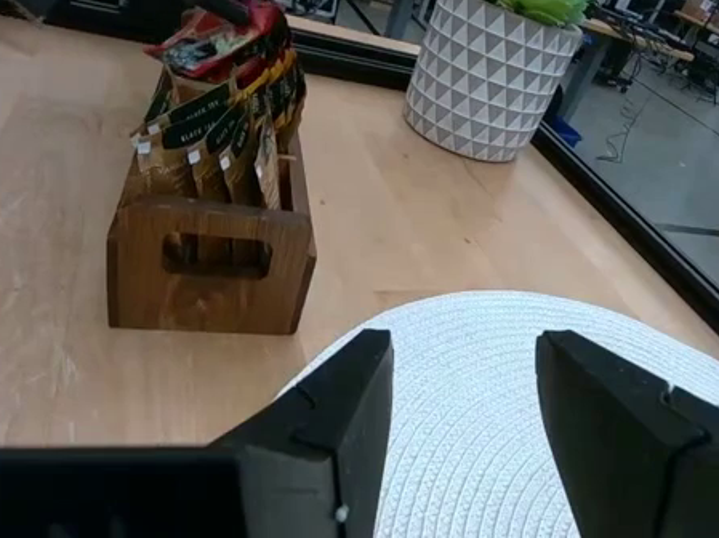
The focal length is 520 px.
required gripper move to reach the white patterned pot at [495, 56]: right 54 mm, up 59 mm, forward 346 mm
